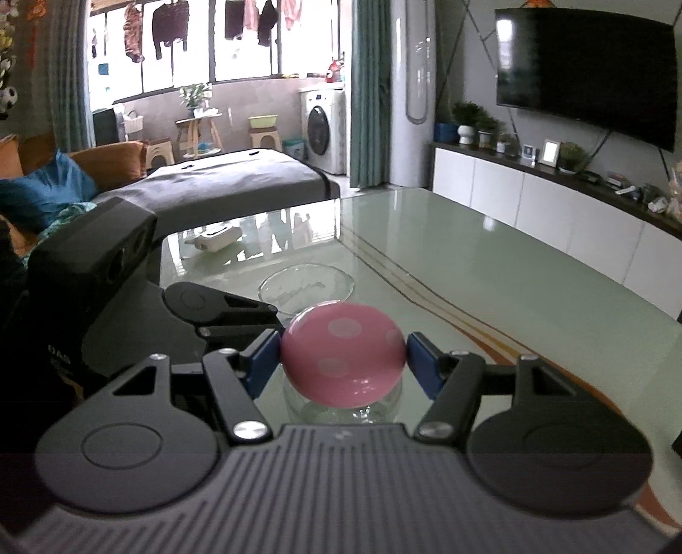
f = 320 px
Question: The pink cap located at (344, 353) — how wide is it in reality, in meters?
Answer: about 0.051 meters

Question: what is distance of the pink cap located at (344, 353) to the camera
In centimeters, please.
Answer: about 12.0 centimeters

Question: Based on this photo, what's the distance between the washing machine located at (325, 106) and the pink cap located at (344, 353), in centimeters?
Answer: about 291.1 centimeters

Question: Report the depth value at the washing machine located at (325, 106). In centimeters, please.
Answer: about 261.3 centimeters

